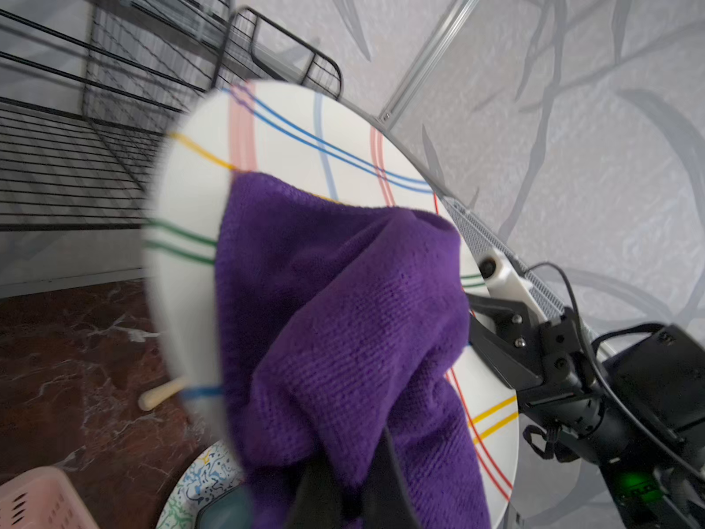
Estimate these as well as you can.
Let me know how far beyond the spot at 381,287 the spot at 670,274 sits along the viewing direction. Use a full sentence.
Behind the spot at 381,287, at a greater camera distance, sits the spot at 670,274, by 16.6 inches.
Which of the spot at 413,105 and the spot at 564,379 is the camera farther from? Use a full sentence.
Comparing the spot at 564,379 and the spot at 413,105, the more distant object is the spot at 413,105.
What distance separates the spot at 507,106 from the camera? Use a full sentence.
Measured from the camera, the spot at 507,106 is 23.6 inches away.
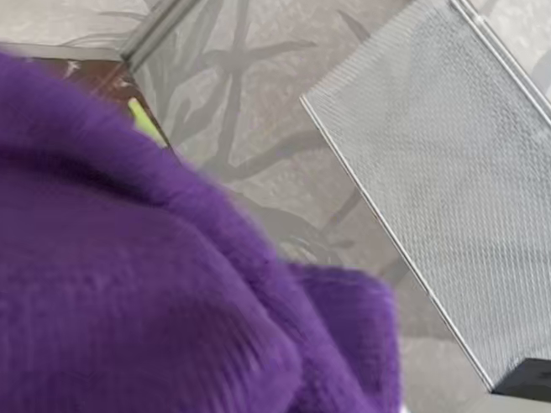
Let me know how far beyond the spot at 506,84 the spot at 282,11 sits along the viewing direction. Use a full sentence.
Behind the spot at 506,84, at a greater camera distance, sits the spot at 282,11, by 4.4 inches.
Which of the spot at 400,115 and the spot at 125,36 is the camera farther from? Use a full sentence.
Comparing the spot at 125,36 and the spot at 400,115, the more distant object is the spot at 125,36.
What distance separates the spot at 165,45 from the camera? Use a full sentence.
Measured from the camera, the spot at 165,45 is 32.8 inches away.
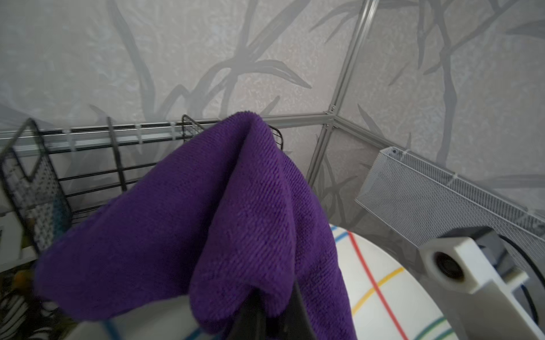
Let me know how far beyond the spot at 448,235 the spot at 338,194 sits along the viewing direction. Use a full sentence.
Behind the spot at 448,235, at a greater camera distance, sits the spot at 338,194, by 25.9 inches.
Which of the spot at 204,38 and the spot at 361,59 is the camera farther from? Use a full sentence.
Comparing the spot at 361,59 and the spot at 204,38, the more distant object is the spot at 361,59.
What distance separates the spot at 238,107 from the camera? Use a full sentence.
Measured from the camera, the spot at 238,107 is 19.8 inches away.
